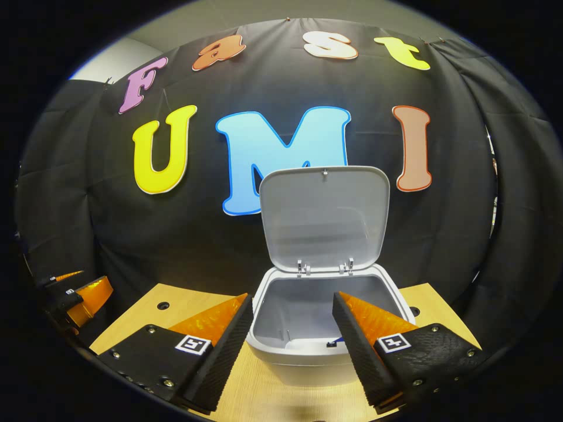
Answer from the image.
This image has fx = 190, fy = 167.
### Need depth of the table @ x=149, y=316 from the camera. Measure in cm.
42.0 centimeters.

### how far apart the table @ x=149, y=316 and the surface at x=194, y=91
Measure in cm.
86.4 centimeters.

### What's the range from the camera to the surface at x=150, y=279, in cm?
59.2 centimeters.

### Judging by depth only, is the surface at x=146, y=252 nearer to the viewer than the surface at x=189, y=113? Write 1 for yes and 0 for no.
0

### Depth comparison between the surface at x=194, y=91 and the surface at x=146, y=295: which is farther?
The surface at x=146, y=295.

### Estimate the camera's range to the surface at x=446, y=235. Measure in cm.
43.5 centimeters.

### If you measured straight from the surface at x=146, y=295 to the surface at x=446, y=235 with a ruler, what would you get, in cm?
114.2 centimeters.

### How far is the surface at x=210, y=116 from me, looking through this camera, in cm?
44.3 centimeters.

